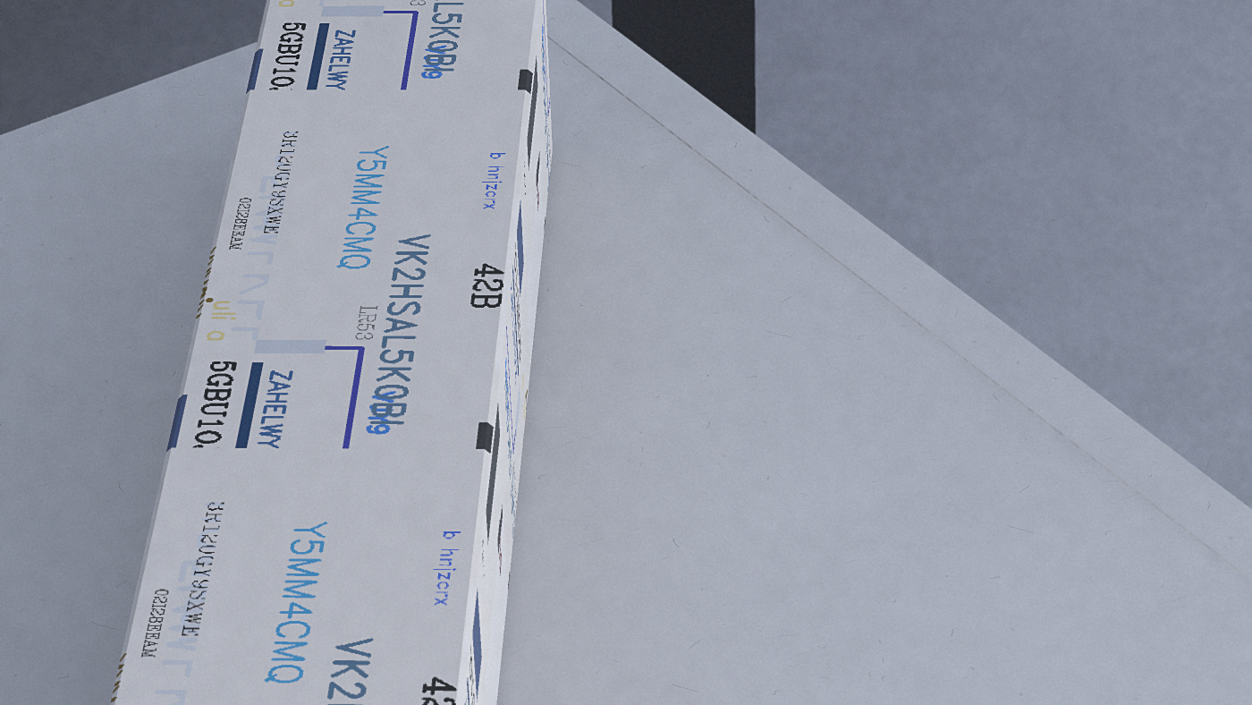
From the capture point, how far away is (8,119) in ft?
9.055

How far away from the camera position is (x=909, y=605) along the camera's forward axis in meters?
0.553

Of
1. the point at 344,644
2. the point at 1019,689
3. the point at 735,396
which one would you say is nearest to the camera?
the point at 344,644

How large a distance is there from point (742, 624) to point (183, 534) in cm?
8.7

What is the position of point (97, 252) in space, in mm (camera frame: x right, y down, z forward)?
(-87, -16, 630)

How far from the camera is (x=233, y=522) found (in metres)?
0.513

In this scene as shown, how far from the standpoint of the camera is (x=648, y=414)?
0.591m

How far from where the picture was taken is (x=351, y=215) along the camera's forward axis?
1.874 ft

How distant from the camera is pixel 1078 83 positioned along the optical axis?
9.064ft

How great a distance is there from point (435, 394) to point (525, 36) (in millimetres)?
95

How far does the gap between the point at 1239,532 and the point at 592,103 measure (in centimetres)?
15.5

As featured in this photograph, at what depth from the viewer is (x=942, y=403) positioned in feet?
1.941

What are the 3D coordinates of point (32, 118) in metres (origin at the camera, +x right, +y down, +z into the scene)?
(-0.429, -0.169, 2.760)

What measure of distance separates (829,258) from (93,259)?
12.1 centimetres

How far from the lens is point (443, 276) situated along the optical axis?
1.830 feet

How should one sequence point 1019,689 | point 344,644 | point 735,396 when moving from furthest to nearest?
point 735,396 → point 1019,689 → point 344,644

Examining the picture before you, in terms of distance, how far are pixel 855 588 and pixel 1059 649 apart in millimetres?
32

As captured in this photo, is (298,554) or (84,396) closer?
(298,554)

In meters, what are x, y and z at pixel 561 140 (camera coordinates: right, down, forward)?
(-0.011, -0.036, 0.654)

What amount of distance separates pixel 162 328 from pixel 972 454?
132 mm

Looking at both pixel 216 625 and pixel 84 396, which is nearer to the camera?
pixel 216 625

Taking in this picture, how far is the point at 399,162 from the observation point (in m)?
0.582
